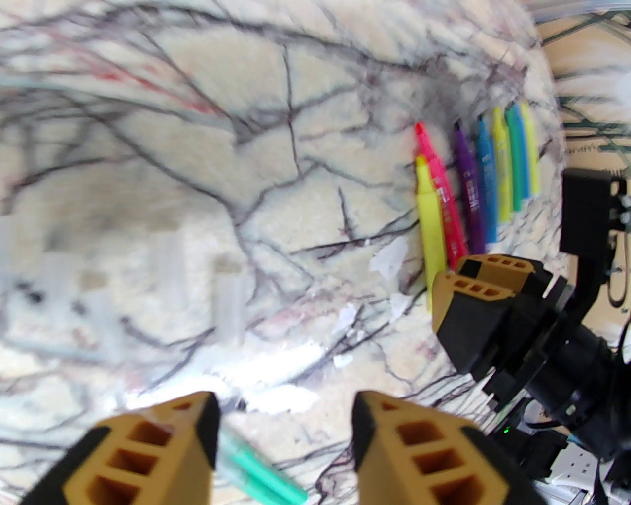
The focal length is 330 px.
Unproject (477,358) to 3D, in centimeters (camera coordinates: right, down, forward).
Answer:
(11.5, 7.0, 16.3)

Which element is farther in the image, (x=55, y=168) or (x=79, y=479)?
(x=55, y=168)

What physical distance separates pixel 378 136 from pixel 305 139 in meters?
0.055

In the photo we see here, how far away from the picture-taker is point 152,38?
13.3 centimetres

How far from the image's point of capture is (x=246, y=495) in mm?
183

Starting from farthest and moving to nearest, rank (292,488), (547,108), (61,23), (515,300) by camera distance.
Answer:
(547,108)
(292,488)
(515,300)
(61,23)

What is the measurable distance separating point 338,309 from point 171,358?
102 mm

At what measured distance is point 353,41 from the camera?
0.606 ft

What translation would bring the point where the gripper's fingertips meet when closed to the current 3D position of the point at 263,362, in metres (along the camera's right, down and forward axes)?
(-0.008, 0.022, 0.087)

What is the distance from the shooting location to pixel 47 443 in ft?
0.399

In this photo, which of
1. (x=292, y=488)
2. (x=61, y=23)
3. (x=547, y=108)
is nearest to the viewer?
(x=61, y=23)

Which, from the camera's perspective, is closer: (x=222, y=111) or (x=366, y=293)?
(x=222, y=111)

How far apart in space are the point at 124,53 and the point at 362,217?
0.166 m

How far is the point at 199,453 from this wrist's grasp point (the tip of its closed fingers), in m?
0.030

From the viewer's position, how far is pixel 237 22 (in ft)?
0.497

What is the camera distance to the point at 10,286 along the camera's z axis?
0.115 m

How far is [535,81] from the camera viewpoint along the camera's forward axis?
33.4 centimetres

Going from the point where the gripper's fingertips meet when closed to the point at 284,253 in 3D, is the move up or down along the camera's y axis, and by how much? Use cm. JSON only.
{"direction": "up", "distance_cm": 4.0}

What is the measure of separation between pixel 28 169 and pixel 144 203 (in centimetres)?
6.5

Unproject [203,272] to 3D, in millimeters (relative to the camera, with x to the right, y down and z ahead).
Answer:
(-41, 15, 159)

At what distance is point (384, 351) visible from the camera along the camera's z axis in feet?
0.720

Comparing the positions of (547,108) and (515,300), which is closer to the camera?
(515,300)

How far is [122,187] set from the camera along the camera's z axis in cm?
13.8

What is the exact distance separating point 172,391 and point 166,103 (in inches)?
5.86

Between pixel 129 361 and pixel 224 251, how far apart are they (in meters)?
0.077

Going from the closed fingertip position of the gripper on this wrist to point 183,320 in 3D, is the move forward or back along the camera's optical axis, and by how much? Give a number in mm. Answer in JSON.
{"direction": "forward", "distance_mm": 65}

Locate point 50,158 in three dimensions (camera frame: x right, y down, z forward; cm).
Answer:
(-11.1, -4.0, 12.0)
